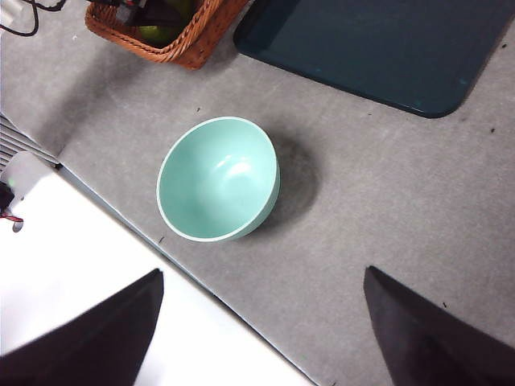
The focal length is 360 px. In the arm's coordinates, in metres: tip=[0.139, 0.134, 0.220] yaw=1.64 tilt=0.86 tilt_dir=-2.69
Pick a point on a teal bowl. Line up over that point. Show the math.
Teal bowl: at (219, 173)
Where the gripper would land: (361, 320)
Gap right in the picture ≈ -0.129 m
Gap up in the picture ≈ 0.147 m
Picture right, in the arm's axes = (cos(yaw), sin(yaw)) = (cos(1.64), sin(1.64)) = (-0.069, 0.998)
Picture up, in the arm's axes = (-sin(yaw), cos(yaw)) = (-0.998, -0.069)
Move = gap right × picture right + gap up × picture up = -0.129 × (-0.069, 0.998) + 0.147 × (-0.998, -0.069) = (-0.138, -0.139) m
New position = tip + move = (0.139, 0.134) + (-0.138, -0.139) = (0.001, -0.005) m
Length of the move = √((-0.138)² + (-0.139)²) = 0.196 m
Lined up before the move (within 0.02 m)? 0.196 ≥ 0.02, so no
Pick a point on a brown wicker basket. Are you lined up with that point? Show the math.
Brown wicker basket: at (190, 50)
Where the gripper would land: (361, 320)
Gap right in the picture ≈ -0.153 m
Gap up in the picture ≈ 0.289 m
Picture right, in the arm's axes = (cos(yaw), sin(yaw)) = (cos(1.64), sin(1.64)) = (-0.069, 0.998)
Picture up, in the arm's axes = (-sin(yaw), cos(yaw)) = (-0.998, -0.069)
Move = gap right × picture right + gap up × picture up = -0.153 × (-0.069, 0.998) + 0.289 × (-0.998, -0.069) = (-0.278, -0.173) m
New position = tip + move = (0.139, 0.134) + (-0.278, -0.173) = (-0.139, -0.039) m
Length of the move = √((-0.278)² + (-0.173)²) = 0.327 m
Lined up (within 0.02 m)? 0.327 ≥ 0.02, so no
